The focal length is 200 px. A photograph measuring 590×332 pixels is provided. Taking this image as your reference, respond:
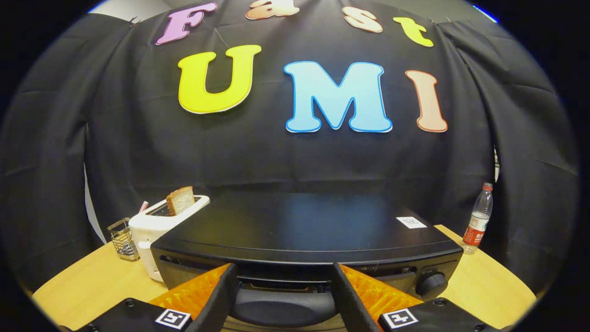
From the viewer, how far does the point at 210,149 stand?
60.2 centimetres

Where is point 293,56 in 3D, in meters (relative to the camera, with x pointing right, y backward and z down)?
(-0.003, -0.614, -0.449)

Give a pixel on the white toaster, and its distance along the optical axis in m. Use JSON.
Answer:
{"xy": [154, 232], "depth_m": 0.245}

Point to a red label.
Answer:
[474,236]

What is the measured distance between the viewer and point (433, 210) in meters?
0.63

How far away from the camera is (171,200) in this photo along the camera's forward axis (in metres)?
0.35

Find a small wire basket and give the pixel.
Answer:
[122, 238]

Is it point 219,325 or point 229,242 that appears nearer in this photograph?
point 219,325

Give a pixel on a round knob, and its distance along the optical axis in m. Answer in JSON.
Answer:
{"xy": [433, 283], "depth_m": 0.127}

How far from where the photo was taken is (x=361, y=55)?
0.62m

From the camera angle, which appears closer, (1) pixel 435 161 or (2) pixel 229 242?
(2) pixel 229 242

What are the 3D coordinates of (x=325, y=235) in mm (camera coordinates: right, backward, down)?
(30, -185, 78)

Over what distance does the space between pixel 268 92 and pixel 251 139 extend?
18.7cm

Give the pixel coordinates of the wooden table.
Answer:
(92, 281)

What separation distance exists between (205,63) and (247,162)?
0.47 metres

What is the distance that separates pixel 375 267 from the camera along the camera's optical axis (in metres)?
0.13

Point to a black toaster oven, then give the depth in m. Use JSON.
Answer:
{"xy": [302, 226], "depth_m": 0.209}

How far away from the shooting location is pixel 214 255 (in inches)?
5.57

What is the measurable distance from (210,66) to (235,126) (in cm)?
30.6

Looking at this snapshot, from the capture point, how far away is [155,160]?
0.59m

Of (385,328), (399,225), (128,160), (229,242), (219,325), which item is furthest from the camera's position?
(128,160)

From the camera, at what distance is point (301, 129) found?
0.61 metres

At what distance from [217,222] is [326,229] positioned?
0.13 m
